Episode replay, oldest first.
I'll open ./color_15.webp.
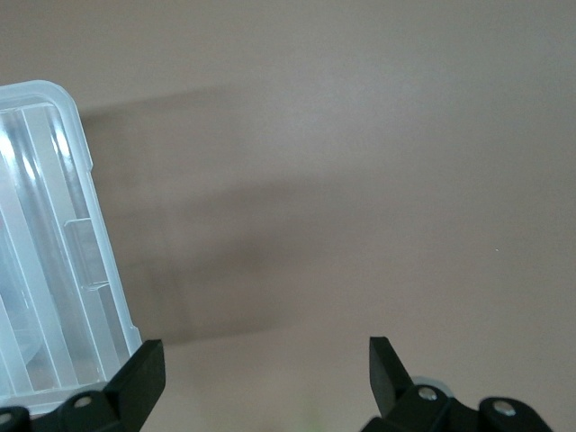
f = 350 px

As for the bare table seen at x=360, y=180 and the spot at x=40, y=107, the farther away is the bare table seen at x=360, y=180.
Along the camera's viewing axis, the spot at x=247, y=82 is 0.533 m out.
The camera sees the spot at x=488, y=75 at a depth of 0.526 m.
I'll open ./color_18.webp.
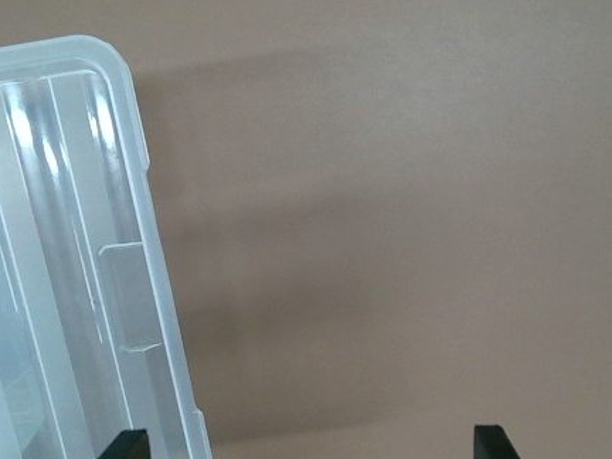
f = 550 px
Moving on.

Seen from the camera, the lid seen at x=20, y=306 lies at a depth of 0.451 m.
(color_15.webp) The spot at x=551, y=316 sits 0.605 m from the camera.
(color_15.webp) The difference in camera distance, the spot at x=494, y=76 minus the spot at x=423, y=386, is 0.418 m.
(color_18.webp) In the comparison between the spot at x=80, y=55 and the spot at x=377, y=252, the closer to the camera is the spot at x=80, y=55.
